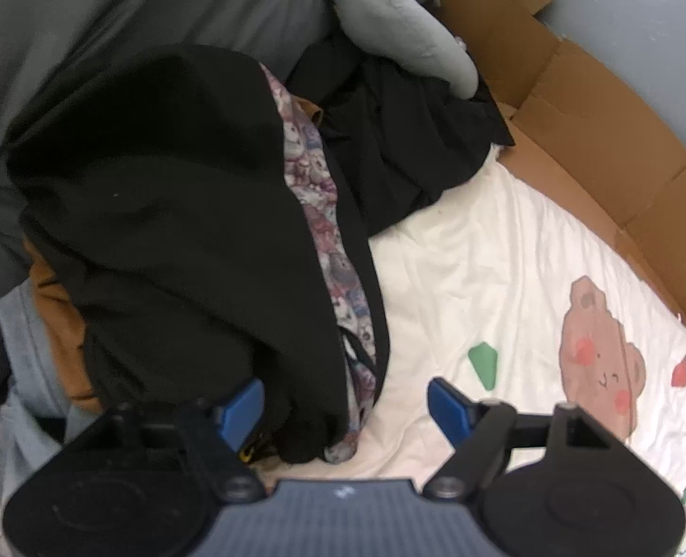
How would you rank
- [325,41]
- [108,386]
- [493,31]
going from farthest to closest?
[493,31]
[325,41]
[108,386]

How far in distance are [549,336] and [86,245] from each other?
485 mm

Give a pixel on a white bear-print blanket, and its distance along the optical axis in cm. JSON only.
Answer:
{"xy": [480, 261], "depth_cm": 40.3}

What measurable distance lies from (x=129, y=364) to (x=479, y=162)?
421mm

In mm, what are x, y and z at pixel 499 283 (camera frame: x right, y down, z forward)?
(189, 4, 397)

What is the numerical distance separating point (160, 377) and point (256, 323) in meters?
0.071

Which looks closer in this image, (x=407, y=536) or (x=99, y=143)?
(x=407, y=536)

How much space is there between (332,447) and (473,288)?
0.241 m

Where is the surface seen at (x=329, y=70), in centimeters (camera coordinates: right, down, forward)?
(-1.6, -24.7, 36.3)

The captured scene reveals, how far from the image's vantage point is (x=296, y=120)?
1.061ft

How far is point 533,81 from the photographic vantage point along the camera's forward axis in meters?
0.482

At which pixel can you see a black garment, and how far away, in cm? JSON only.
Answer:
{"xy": [173, 233], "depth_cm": 21.9}

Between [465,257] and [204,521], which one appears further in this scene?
[465,257]

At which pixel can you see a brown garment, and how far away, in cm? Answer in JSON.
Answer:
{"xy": [59, 318], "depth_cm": 20.6}

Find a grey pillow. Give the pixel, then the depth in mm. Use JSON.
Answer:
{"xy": [395, 29], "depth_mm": 324}

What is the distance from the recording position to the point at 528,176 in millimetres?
517

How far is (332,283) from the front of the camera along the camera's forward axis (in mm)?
284

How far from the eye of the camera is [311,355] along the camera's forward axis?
0.233 meters

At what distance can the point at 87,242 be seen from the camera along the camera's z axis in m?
0.194

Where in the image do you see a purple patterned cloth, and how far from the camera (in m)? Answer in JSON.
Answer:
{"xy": [317, 204], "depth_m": 0.318}

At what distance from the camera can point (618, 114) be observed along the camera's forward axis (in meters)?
0.398

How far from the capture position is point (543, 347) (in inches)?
14.92
